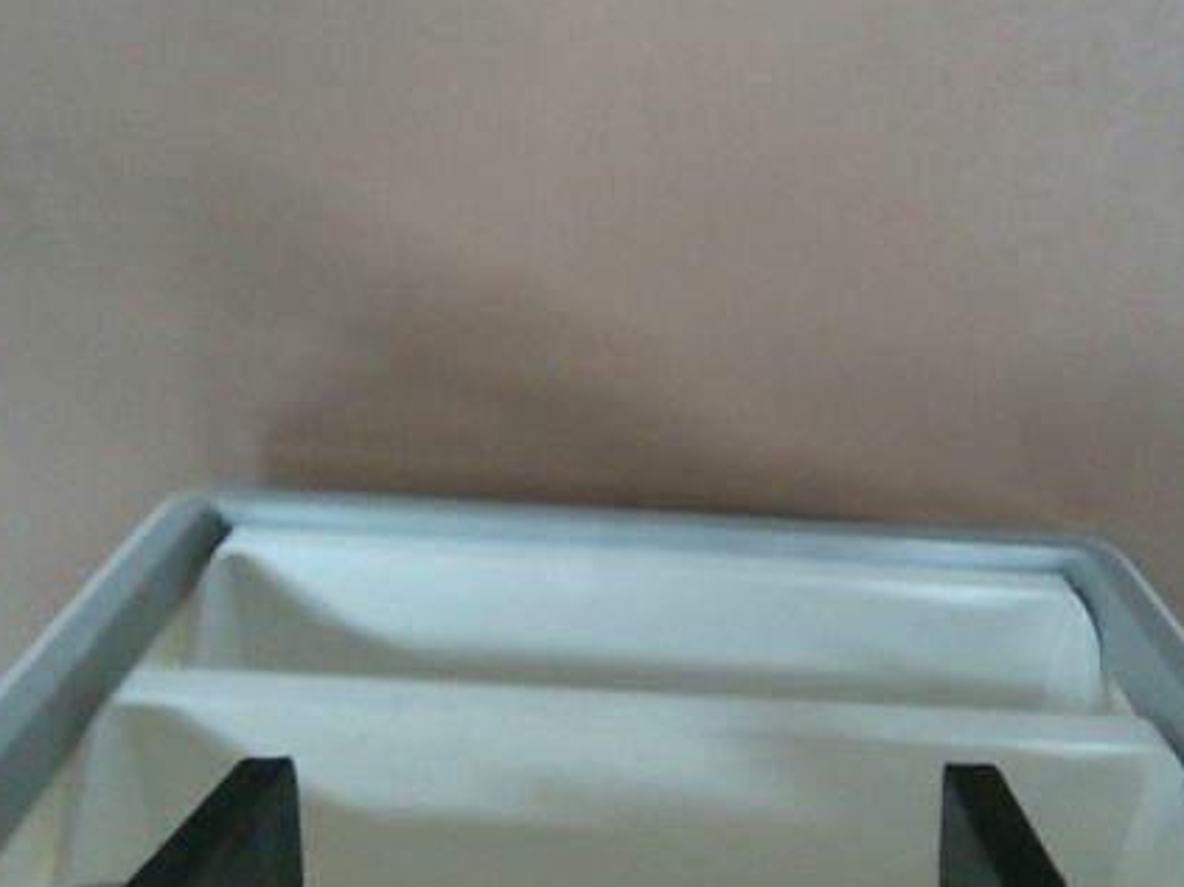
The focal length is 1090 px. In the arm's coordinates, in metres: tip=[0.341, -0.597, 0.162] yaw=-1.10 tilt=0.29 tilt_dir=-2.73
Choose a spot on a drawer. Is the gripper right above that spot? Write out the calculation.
Drawer: at (629, 613)
Spot straight below the gripper: (664, 412)
Error right in the picture: about -0.010 m
Error up in the picture: about -0.053 m
Picture right, in the arm's axes = (cos(yaw), sin(yaw)) = (cos(-1.10), sin(-1.10)) = (0.454, -0.891)
Picture up, in the arm's axes = (-sin(yaw), cos(yaw)) = (0.891, 0.454)
Move = error right * picture right + error up * picture up = -0.010 * (0.454, -0.891) + (-0.053) * (0.891, 0.454) = (-0.052, -0.015) m
Target = tip + move = (0.341, -0.597) + (-0.052, -0.015) = (0.289, -0.612) m
Length of the move = sqrt((-0.052)^2 + (-0.015)^2) = 0.054 m
Lined up (within 0.02 m)? 0.054 >= 0.02, so no
